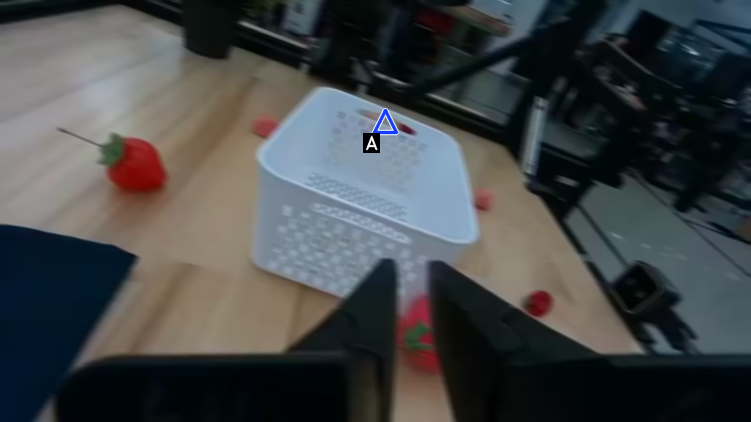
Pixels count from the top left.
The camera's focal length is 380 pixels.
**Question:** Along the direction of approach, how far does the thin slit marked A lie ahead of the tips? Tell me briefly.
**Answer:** About 12.6 inches, forward only.

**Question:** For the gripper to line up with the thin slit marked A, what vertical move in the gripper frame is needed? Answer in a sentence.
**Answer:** You need 0.4 inches up.

